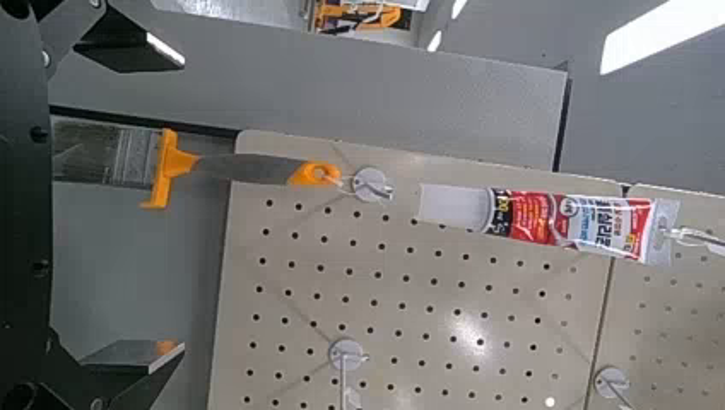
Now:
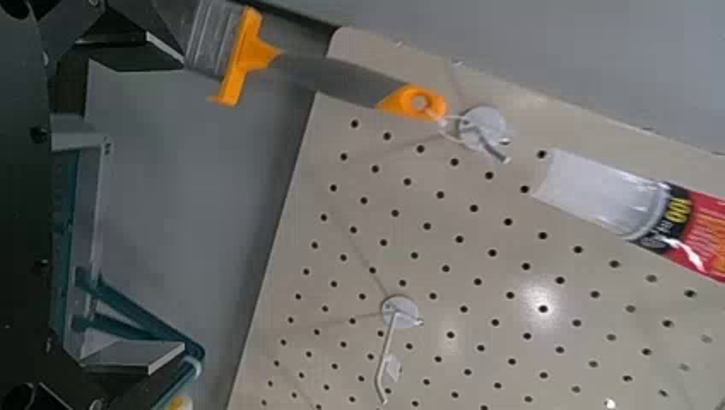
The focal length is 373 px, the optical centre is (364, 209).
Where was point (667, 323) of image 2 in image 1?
[542, 293]
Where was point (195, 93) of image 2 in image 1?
[112, 209]
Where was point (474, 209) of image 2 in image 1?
[382, 247]
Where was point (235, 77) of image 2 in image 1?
[162, 183]
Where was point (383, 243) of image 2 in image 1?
[317, 296]
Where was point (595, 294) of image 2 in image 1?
[489, 287]
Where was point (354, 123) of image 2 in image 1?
[269, 202]
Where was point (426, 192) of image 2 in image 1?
[341, 243]
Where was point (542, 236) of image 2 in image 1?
[438, 254]
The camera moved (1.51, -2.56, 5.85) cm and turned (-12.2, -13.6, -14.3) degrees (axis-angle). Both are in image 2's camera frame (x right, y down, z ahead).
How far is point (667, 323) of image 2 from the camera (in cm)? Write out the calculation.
Match in image 1: (542, 293)
Lens distortion: small
Without the rotation = (542, 293) rotated by (12.2, 13.6, 14.3) degrees = (635, 276)
Parallax in y = 276 − 323 = -47 px
Pixels from centre = 276 − 209 = 67 px
Depth = (focal length × move down − pixels from centre × move ahead) / parallax = (373 × (-2.56) − 67 × 5.85) / (-47) = (-954.88 − 391.95) / (-47) = -1346.83 / (-47) = 28.7 cm
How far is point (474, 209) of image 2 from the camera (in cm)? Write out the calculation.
Match in image 1: (382, 247)
Lens distortion: small
Without the rotation = (382, 247) rotated by (12.2, 13.6, 14.3) degrees = (472, 182)
Parallax in y = 182 − 209 = -27 px
Pixels from centre = 182 − 209 = -27 px
Depth = (focal length × move down − pixels from centre × move ahead) / parallax = (373 × (-2.56) − (-27) × 5.85) / (-27) = (-954.88 − (-157.95)) / (-27) = -796.93 / (-27) = 29.5 cm
